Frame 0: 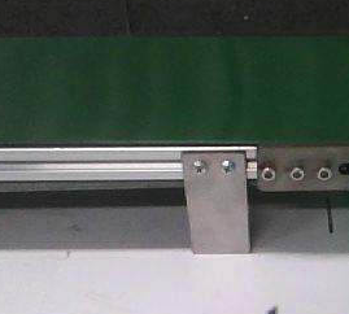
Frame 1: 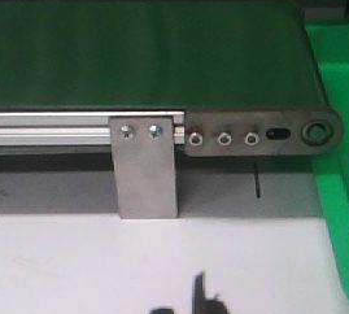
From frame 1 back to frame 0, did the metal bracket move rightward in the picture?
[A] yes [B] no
A
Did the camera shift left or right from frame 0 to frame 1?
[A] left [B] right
B
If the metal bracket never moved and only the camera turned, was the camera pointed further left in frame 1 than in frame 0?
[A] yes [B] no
B
